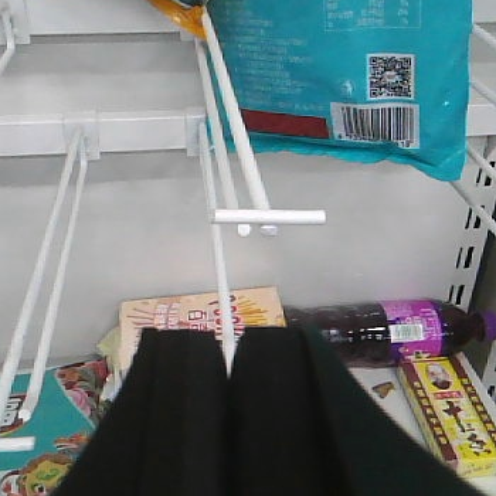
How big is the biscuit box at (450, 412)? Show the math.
Physical size ≈ 11.9 cm
Edge pixels: (423, 358), (481, 475)
Size in the image = √((481 - 423)² + (475 - 358)²) = 131 px
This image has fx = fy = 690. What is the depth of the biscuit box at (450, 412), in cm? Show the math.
Distance from the camera = focal length × physical size / size in the image = 690 × 11.9 / 131 = 62.7 cm
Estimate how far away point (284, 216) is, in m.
0.217
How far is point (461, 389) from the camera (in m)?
0.646
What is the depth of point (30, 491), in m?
0.509
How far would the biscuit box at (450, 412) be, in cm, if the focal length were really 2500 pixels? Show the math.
Distance from the camera = focal length × physical size / size in the image = 2500 × 11.9 / 131 = 227.1 cm
